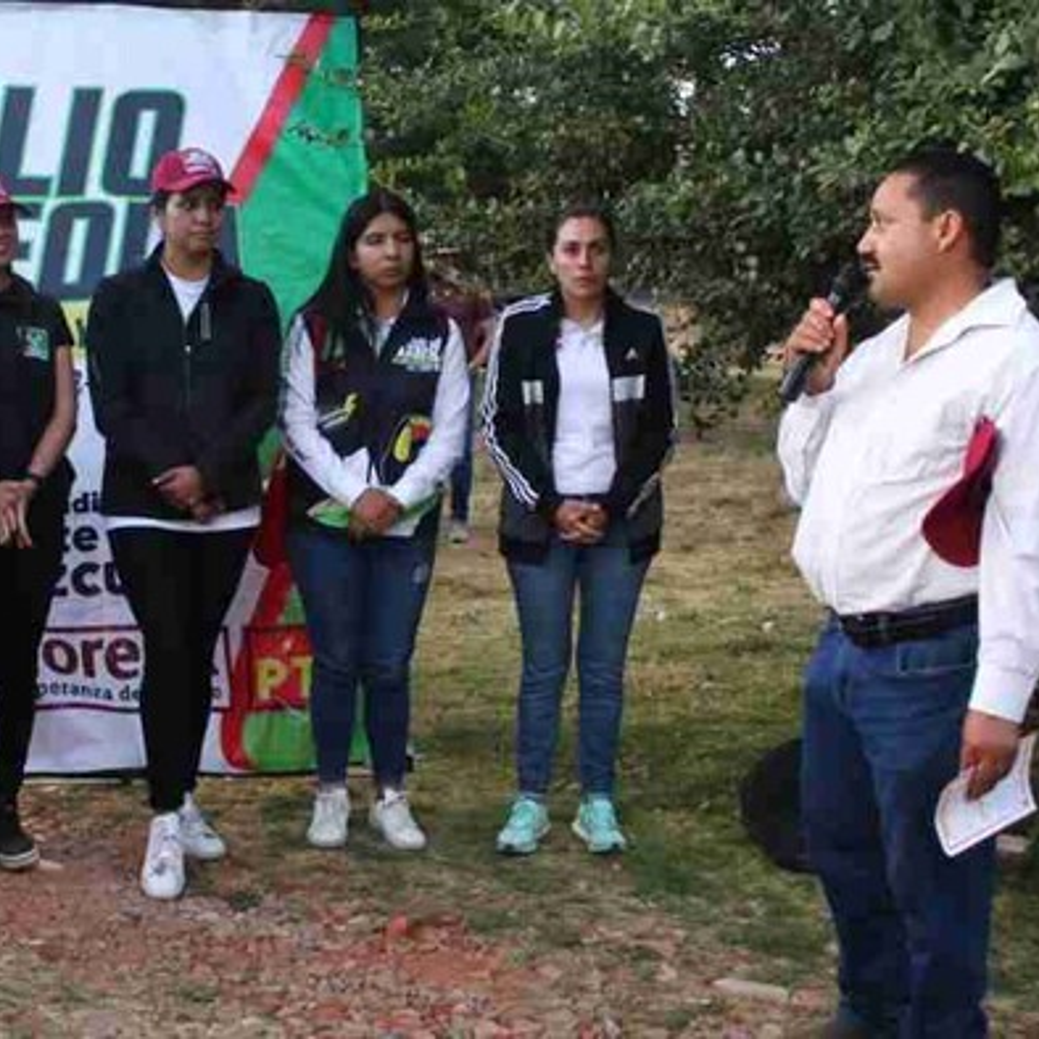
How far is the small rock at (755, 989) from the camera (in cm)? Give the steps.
Endpoints: (711, 983), (791, 997)
Real size ≈ 19.3 cm
Size in the image = √((791 - 711)² + (997 - 983)²) = 81 px
Focal length ≈ 1970 px
Distance = focal length · real size / size in the image = 1970 · 19.3 / 81 = 469.4 cm
